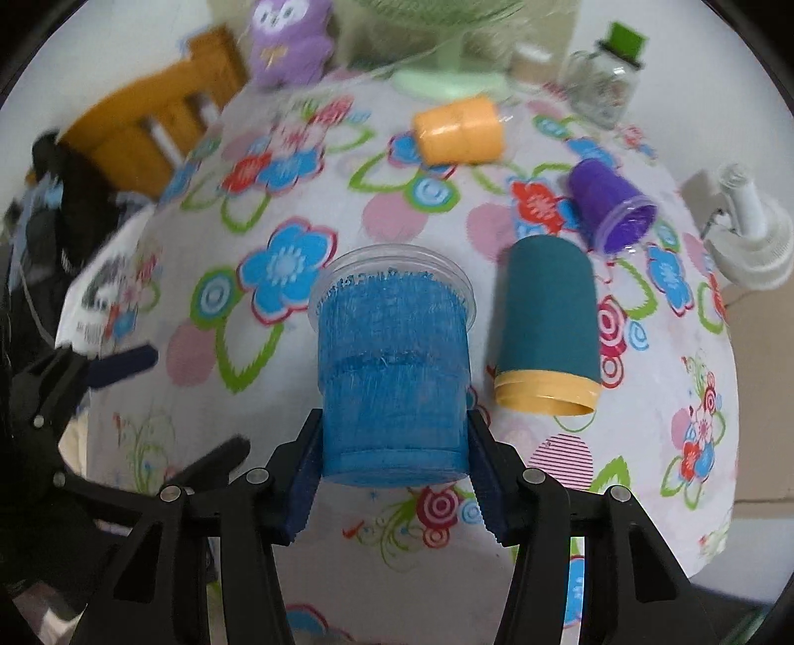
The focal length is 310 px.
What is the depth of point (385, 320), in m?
0.100
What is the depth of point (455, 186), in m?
0.249
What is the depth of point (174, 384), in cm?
20.0
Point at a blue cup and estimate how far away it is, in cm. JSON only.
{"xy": [390, 310], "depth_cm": 10.0}
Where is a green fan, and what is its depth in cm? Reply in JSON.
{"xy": [434, 86], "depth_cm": 29.4}
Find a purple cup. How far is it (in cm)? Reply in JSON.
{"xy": [619, 216], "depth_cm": 17.1}
